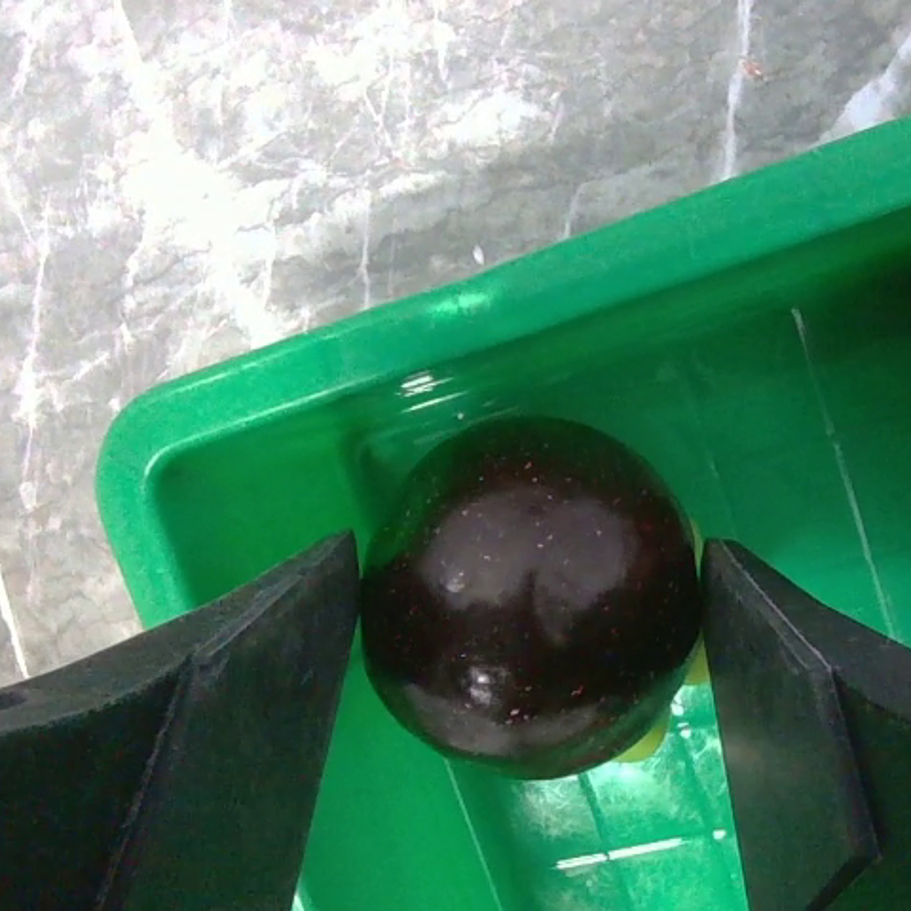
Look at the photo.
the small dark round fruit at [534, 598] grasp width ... 5.5 centimetres
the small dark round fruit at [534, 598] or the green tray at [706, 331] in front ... The small dark round fruit
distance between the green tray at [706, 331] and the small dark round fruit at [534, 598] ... 7.9 centimetres
